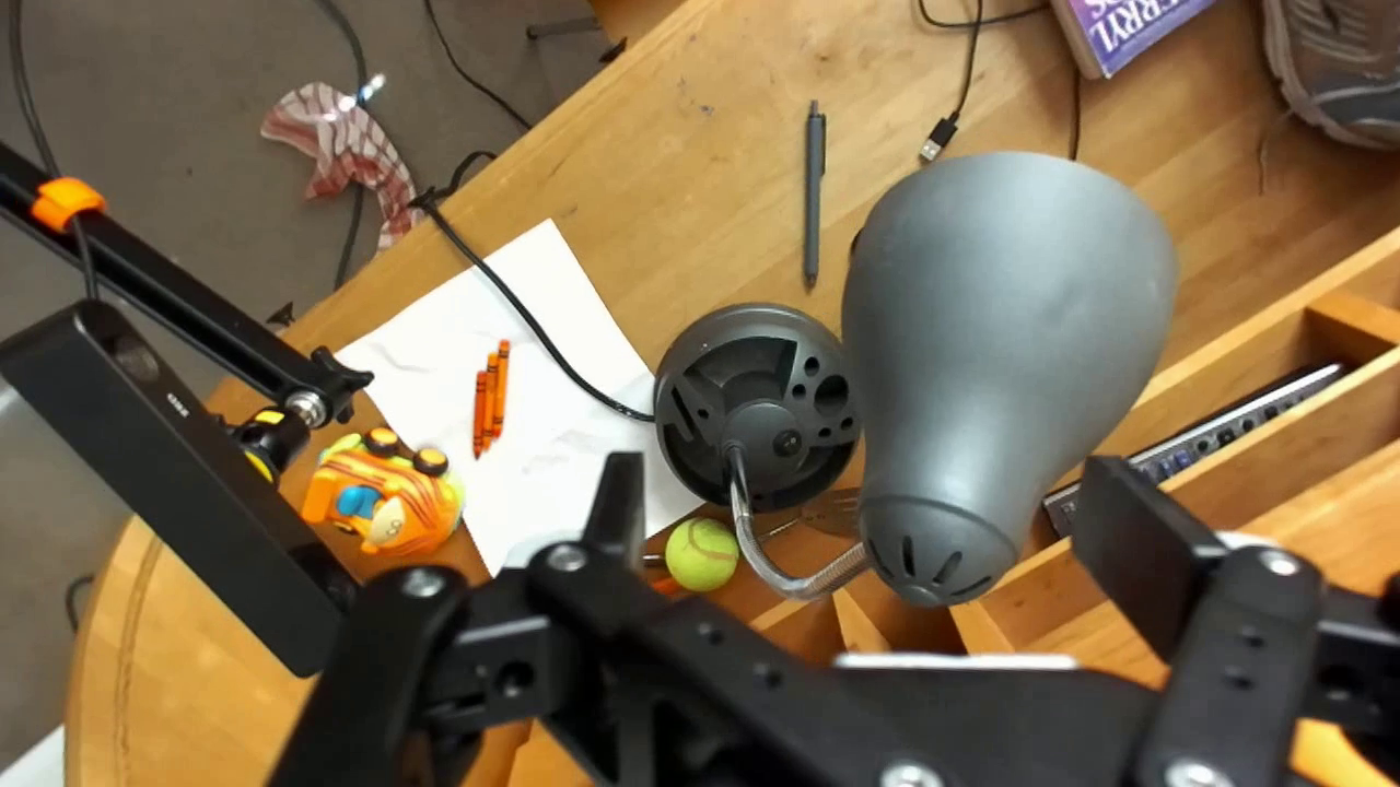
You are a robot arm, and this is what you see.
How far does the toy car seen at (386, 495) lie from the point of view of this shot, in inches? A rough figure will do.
Close to 25 in.
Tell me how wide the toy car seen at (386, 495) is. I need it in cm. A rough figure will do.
About 12 cm, judging by the image.
